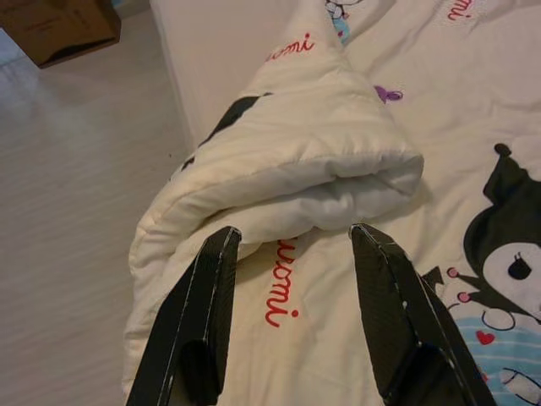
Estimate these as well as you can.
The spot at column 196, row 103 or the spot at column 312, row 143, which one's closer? spot at column 312, row 143
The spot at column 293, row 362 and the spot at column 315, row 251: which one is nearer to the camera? spot at column 293, row 362
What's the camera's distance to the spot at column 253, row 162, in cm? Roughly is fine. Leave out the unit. 35
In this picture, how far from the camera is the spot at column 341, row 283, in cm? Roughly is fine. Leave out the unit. 37
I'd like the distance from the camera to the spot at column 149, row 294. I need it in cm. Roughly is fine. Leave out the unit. 37
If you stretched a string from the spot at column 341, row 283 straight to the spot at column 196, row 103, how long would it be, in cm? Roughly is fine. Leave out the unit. 44
